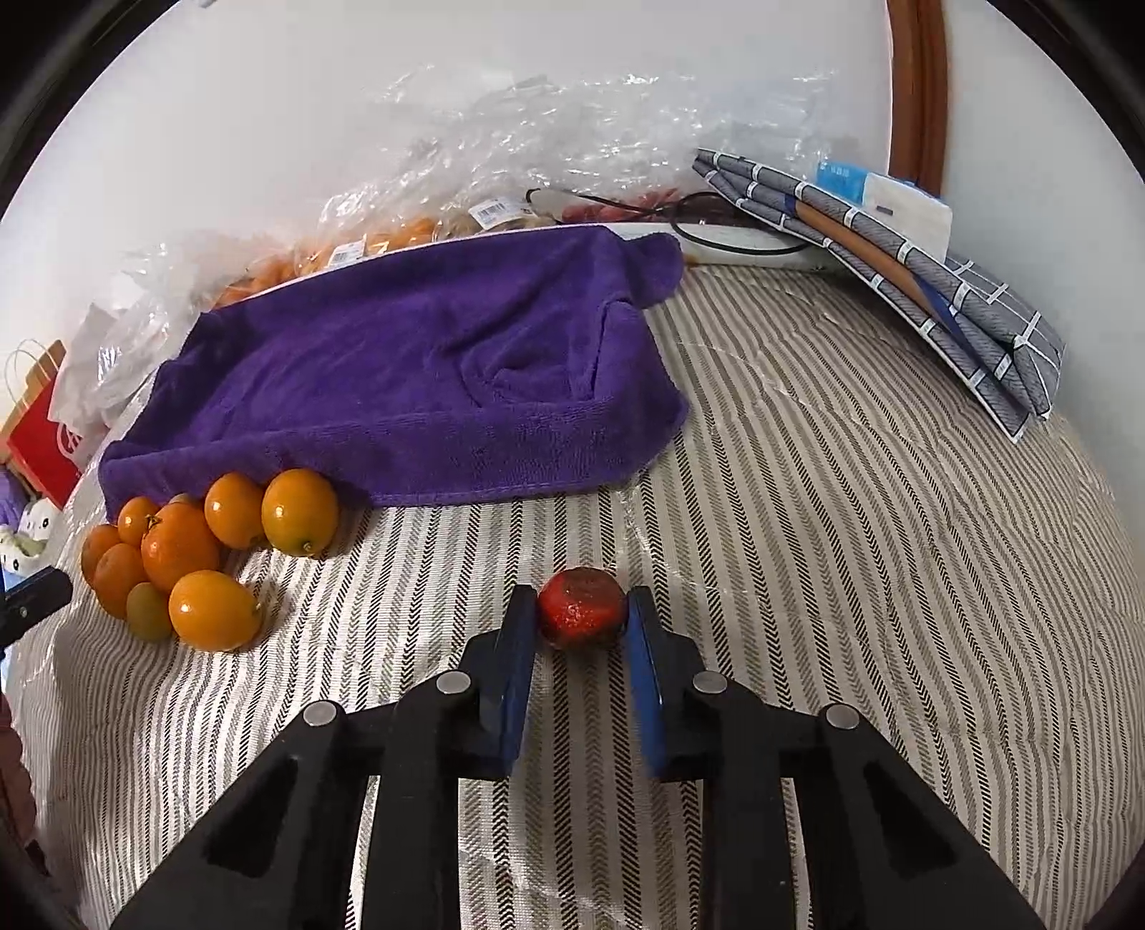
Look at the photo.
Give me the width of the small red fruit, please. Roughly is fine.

2 centimeters

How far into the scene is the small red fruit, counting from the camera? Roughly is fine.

11 centimeters

